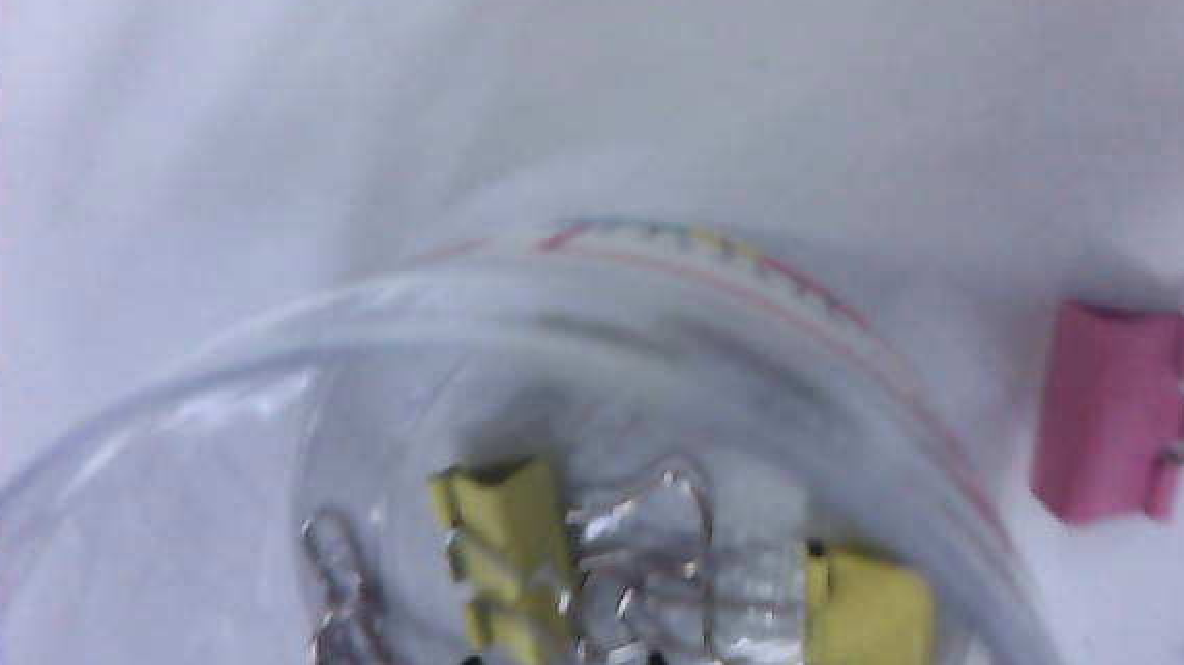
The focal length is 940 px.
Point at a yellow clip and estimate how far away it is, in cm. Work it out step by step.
Pixel: (870, 616)
Opposite edges: (805, 644), (931, 654)
Span in pixels = sqrt((931 - 805)**2 + (654 - 644)**2) = 126 px
True span ~ 1.6 cm
Depth = focal length * true span / span in pixels = 940 * 1.6 / 126 = 11.9 cm
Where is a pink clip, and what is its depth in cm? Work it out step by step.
Pixel: (1114, 417)
Opposite edges: (1097, 517), (1137, 313)
Span in pixels = sqrt((1137 - 1097)**2 + (517 - 313)**2) = 208 px
True span ~ 2.6 cm
Depth = focal length * true span / span in pixels = 940 * 2.6 / 208 = 11.8 cm
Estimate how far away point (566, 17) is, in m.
0.12
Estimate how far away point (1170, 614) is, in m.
0.13
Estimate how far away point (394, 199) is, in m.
0.13
